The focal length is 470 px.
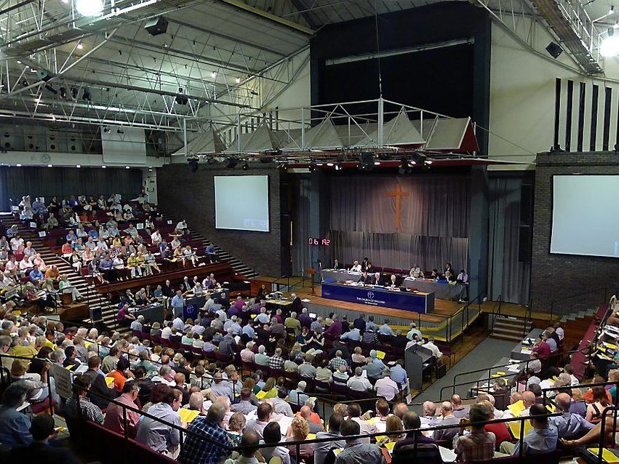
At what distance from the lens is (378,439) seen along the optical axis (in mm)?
5215

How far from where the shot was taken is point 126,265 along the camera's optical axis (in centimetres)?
1818

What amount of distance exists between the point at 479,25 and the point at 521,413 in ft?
48.0

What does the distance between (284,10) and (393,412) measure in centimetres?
1670

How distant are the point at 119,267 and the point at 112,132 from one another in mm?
8562

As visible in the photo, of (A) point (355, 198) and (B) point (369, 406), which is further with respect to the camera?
(A) point (355, 198)

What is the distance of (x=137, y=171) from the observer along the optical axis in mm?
26576

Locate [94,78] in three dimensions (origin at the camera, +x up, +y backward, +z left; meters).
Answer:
(6.04, -19.05, 8.47)

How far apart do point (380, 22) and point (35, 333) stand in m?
15.9

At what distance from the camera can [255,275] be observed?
2255cm

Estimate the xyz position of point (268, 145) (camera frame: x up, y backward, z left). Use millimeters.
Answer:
(2416, -13193, 1122)

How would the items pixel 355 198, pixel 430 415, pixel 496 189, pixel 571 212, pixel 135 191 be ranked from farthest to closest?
pixel 135 191 > pixel 355 198 > pixel 496 189 > pixel 571 212 > pixel 430 415

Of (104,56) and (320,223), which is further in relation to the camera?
(320,223)

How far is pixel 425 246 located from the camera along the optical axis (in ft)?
63.9

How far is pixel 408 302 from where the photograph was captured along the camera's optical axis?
604 inches

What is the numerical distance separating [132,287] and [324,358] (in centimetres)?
1013

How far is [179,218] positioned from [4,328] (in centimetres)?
1709

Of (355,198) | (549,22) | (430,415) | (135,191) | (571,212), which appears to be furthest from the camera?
(135,191)

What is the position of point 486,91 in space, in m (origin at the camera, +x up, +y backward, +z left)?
(4.99, -16.45, -6.29)

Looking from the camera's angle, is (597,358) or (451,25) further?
(451,25)

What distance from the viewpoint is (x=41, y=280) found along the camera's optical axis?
1528 centimetres

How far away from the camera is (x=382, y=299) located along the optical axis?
52.4ft

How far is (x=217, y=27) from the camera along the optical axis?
1727 cm
